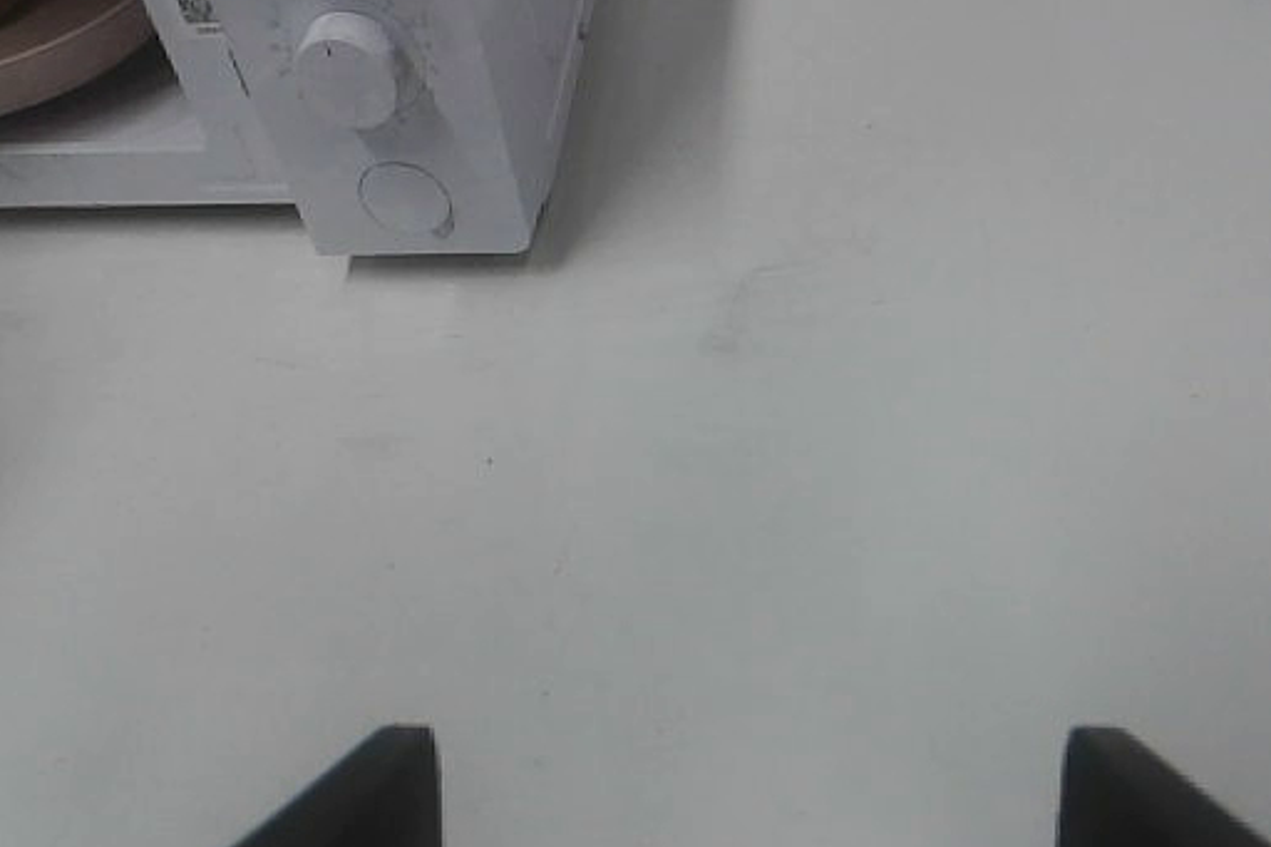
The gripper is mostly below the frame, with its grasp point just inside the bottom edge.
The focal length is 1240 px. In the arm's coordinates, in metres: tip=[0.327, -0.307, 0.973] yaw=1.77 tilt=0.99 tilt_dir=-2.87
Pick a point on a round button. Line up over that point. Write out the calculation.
Round button: at (408, 197)
Going straight down, the gripper lands: below the picture
Error right in the picture ~ -0.153 m
Error up in the picture ~ 0.342 m
Picture right, in the arm's axes = (cos(yaw), sin(yaw)) = (cos(1.77), sin(1.77)) = (-0.198, 0.980)
Picture up, in the arm's axes = (-sin(yaw), cos(yaw)) = (-0.980, -0.198)
Move = error right * picture right + error up * picture up = -0.153 * (-0.198, 0.980) + 0.342 * (-0.980, -0.198) = (-0.305, -0.218) m
Goal = tip + move = (0.327, -0.307) + (-0.305, -0.218) = (0.022, -0.525) m
Length of the move = sqrt((-0.305)**2 + (-0.218)**2) = 0.375 m
Lined up before moving (within 0.02 m)? 0.375 >= 0.02, so no
